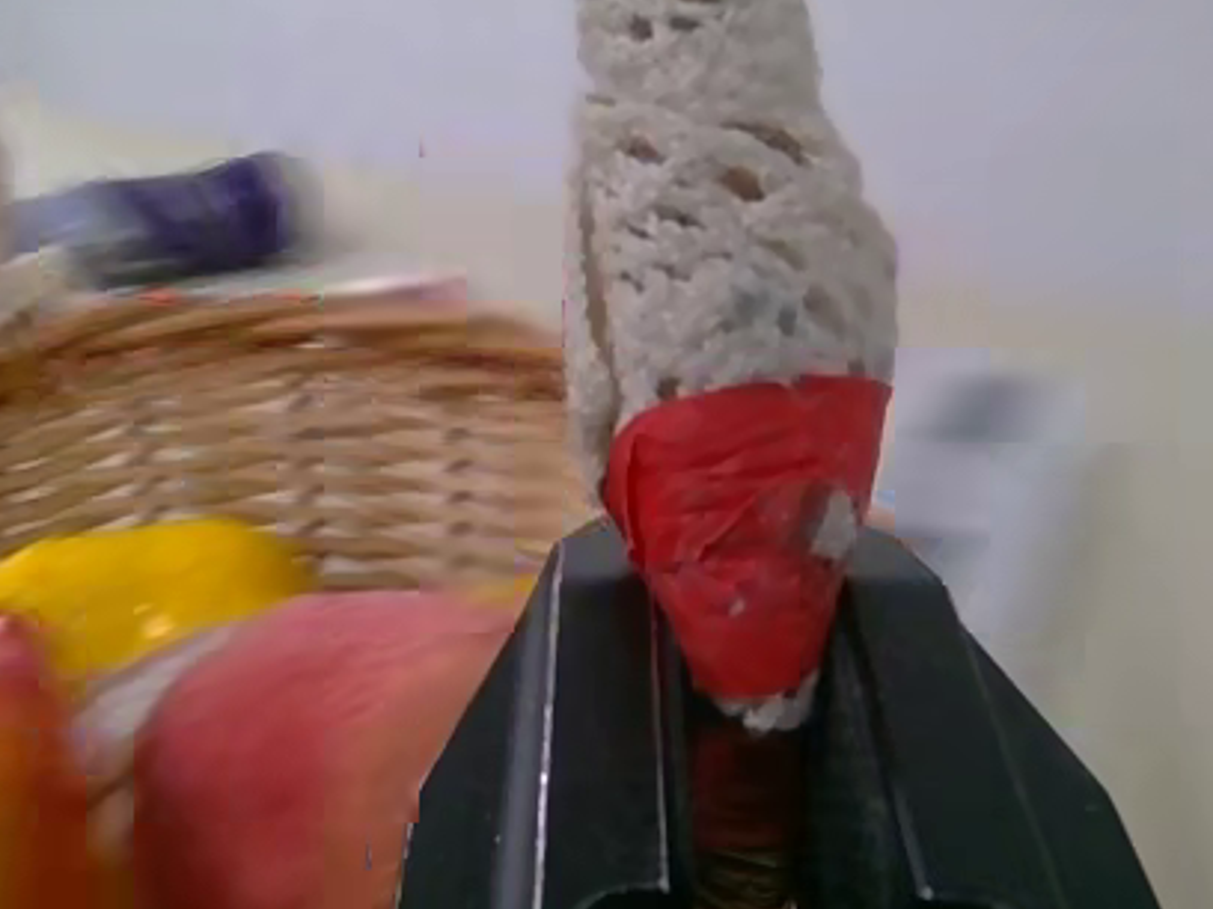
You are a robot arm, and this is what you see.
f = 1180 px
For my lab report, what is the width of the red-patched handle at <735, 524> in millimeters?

14mm

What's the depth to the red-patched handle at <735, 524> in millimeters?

67mm

